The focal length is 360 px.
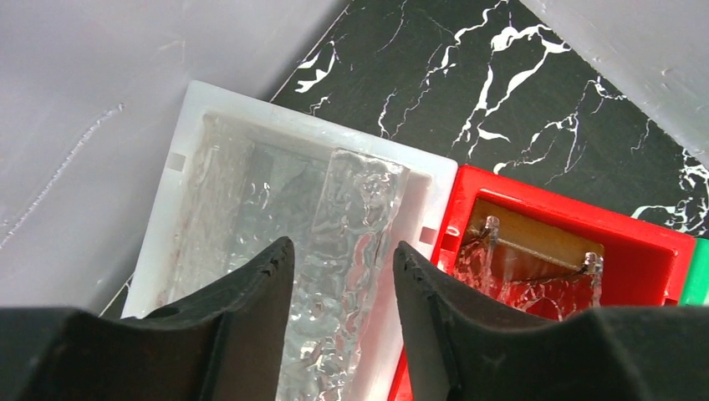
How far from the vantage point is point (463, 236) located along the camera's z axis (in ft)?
0.53

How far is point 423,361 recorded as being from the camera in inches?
3.32

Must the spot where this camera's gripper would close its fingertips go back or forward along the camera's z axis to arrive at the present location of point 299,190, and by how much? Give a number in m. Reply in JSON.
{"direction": "forward", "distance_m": 0.075}

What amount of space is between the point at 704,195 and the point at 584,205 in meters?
0.17

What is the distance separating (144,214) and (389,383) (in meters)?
0.16

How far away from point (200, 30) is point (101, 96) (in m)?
0.04

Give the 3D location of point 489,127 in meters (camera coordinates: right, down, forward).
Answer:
(0.094, -0.051, 0.239)

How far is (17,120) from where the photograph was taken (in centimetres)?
9.4

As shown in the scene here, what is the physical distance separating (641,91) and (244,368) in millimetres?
297

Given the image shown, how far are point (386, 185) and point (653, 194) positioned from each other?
0.22 metres

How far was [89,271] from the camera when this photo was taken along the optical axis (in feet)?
0.63

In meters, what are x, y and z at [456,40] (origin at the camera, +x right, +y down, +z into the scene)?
(0.072, -0.108, 0.236)

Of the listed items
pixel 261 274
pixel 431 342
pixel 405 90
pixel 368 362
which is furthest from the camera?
pixel 405 90

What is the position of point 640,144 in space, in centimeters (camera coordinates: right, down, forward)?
(20.2, -4.1, 24.7)

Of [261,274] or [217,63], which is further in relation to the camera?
[217,63]

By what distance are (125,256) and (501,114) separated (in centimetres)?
25.4

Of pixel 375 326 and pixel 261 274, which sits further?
pixel 375 326

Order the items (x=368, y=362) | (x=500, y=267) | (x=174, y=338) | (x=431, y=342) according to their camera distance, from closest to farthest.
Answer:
(x=174, y=338), (x=431, y=342), (x=368, y=362), (x=500, y=267)

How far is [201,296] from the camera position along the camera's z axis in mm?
87

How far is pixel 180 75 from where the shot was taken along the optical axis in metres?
0.14

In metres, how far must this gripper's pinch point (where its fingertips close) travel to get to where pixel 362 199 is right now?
0.02

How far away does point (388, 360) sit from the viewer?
0.523 feet

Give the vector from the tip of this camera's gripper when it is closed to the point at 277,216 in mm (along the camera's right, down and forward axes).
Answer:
(-41, -10, 76)

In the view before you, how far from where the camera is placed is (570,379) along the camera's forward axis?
35 mm

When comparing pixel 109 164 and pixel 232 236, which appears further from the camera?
pixel 232 236

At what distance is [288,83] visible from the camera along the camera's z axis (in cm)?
22.9

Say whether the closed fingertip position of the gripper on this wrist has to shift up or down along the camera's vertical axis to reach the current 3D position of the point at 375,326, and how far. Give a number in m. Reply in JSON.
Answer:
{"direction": "down", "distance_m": 0.039}
